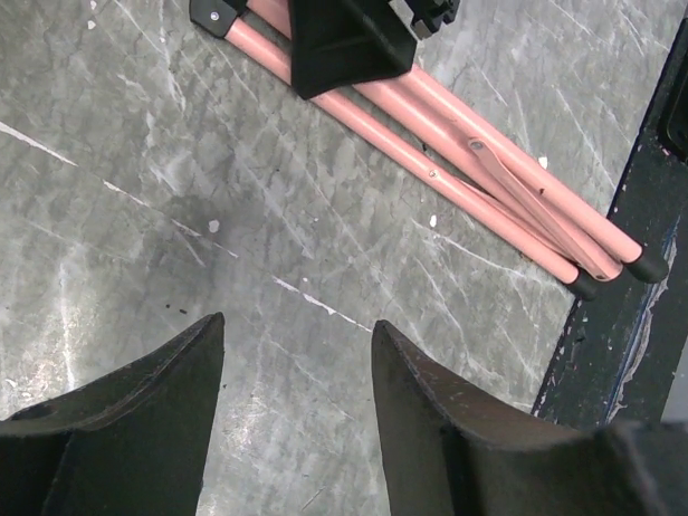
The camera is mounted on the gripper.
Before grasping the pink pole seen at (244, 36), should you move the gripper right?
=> no
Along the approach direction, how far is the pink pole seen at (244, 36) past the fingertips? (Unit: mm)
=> 189
